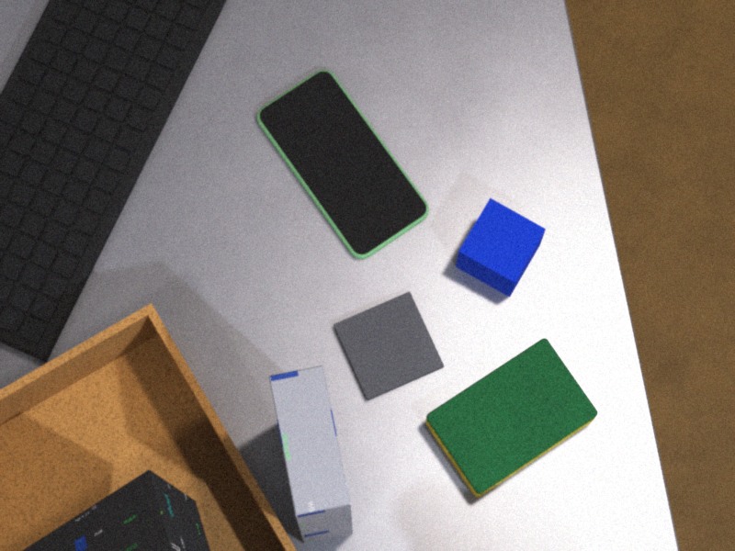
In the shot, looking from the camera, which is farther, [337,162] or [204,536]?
[337,162]

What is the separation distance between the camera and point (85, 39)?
5.025 ft

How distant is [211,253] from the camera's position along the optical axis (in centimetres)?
150.6

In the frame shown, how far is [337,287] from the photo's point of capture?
1.499 metres

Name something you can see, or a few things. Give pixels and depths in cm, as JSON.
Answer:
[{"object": "phone", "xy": [343, 163], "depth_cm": 151.5}, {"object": "cube", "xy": [500, 247], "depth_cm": 145.6}]

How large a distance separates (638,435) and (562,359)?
84mm

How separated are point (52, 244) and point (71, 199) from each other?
39mm

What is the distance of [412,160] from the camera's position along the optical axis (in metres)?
1.525

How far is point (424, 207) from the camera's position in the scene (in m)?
1.507

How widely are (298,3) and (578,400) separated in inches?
15.86

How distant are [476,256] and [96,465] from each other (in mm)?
335

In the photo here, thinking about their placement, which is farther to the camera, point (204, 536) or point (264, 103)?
point (264, 103)

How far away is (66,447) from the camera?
1465 mm

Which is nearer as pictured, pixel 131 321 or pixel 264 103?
pixel 131 321

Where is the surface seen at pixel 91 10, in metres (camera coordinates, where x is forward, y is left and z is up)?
(1.539, 0.225, 0.216)

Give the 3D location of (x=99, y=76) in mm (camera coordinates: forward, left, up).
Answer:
(1524, 216, 160)

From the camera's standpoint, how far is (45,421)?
4.825ft

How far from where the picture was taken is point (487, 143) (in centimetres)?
152.8
